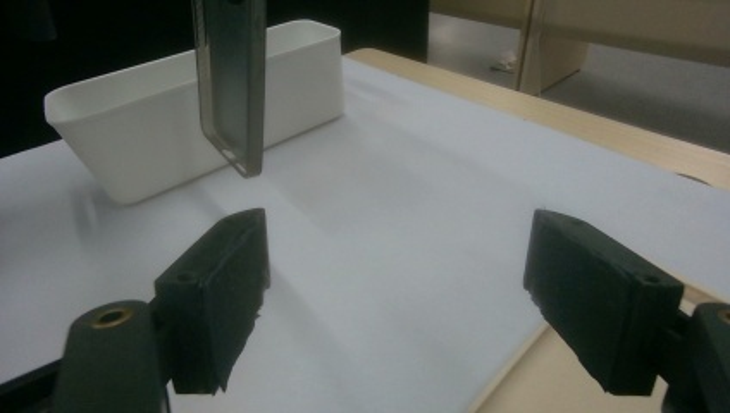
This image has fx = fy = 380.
Please tell me the depth of the dark case near [233, 78] as seen from the camera. (Unit: centimeters) Roughly is fine. Answer: About 23 centimeters
Please tell me the depth of the bin near [173, 112] as seen from the camera. (Unit: centimeters) Roughly is fine. Answer: About 33 centimeters
Please tell me the depth of point [123, 288] as seen from the camera. (Unit: centimeters) Roughly is fine. Answer: About 28 centimeters
Please tell me the depth of point [23, 159] as seen from the camera. (Unit: centimeters) Roughly is fine. Answer: About 45 centimeters
Please tell me the depth of point [377, 343] as seen from the camera. (Unit: centimeters) Roughly is fine. Answer: About 23 centimeters
Please tell me the depth of point [176, 348] as seen from the camera. (Unit: centimeters) Roughly is fine. Answer: About 7 centimeters
